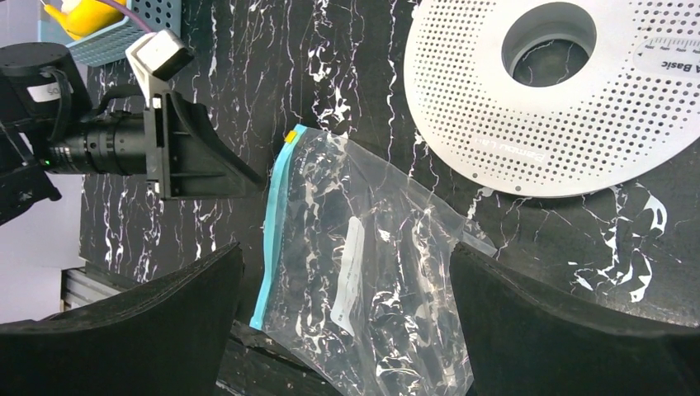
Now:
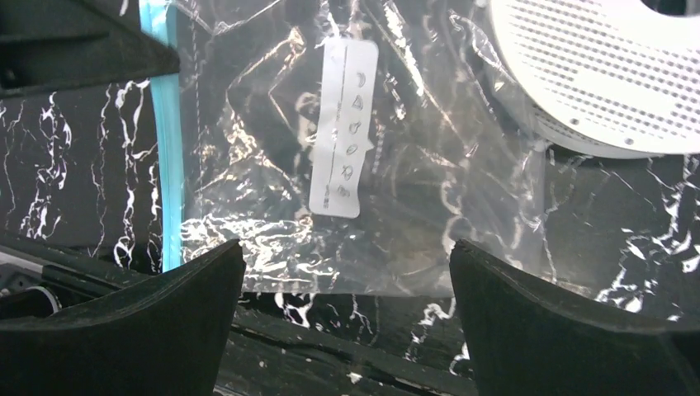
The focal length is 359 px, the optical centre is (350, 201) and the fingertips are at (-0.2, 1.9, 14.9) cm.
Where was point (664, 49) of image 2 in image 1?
[534, 113]
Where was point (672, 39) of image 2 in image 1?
[539, 104]
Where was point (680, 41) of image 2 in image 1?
[545, 106]
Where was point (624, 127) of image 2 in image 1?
[512, 177]
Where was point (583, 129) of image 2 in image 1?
[482, 181]
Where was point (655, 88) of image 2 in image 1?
[532, 144]
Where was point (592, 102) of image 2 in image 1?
[486, 159]
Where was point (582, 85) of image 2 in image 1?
[477, 146]
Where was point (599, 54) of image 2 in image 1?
[486, 122]
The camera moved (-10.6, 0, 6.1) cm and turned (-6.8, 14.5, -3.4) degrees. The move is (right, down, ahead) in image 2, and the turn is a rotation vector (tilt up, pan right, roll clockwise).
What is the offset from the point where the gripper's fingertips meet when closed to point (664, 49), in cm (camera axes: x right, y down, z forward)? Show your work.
In image 1: (534, 113)
Lens distortion: small
Without the rotation = (534, 113) rotated by (6.8, -14.5, 3.4) degrees = (440, 85)
Disparity in x = 440 − 664 = -224 px
Pixels from centre = 440 − 350 = 90 px
Depth = (focal length × move right − pixels from centre × move ahead) ÷ disparity = (359 × (-10.6) − 90 × 6.1) ÷ (-224) = (-3805.4 − 549) ÷ (-224) = -4354.4 ÷ (-224) = 19.4 cm
Right of the camera ≈ 17.1 cm
Down from the camera ≈ -8.4 cm
From the fingertips = (right, down, depth) − fingertips = (17.1, -8.4, 19.4) − (-0.2, 1.9, 14.9) = (17.3, -10.3, 4.5) cm
If I closed now, would that point be between the fingertips? no
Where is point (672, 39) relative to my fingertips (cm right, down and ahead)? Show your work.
In image 1: (539, 104)
Lens distortion: small
Without the rotation = (539, 104) rotated by (6.8, -14.5, 3.4) degrees = (445, 76)
Disparity in x = 445 − 672 = -227 px
Pixels from centre = 445 − 350 = 95 px
Depth = (focal length × move right − pixels from centre × move ahead) ÷ disparity = (359 × (-10.6) − 95 × 6.1) ÷ (-227) = (-3805.4 − 579.5) ÷ (-227) = -4384.9 ÷ (-227) = 19.3 cm
Right of the camera ≈ 17.5 cm
Down from the camera ≈ -8.8 cm
From the fingertips = (right, down, depth) − fingertips = (17.5, -8.8, 19.3) − (-0.2, 1.9, 14.9) = (17.7, -10.7, 4.4) cm
If I closed now, would that point be between the fingertips? no
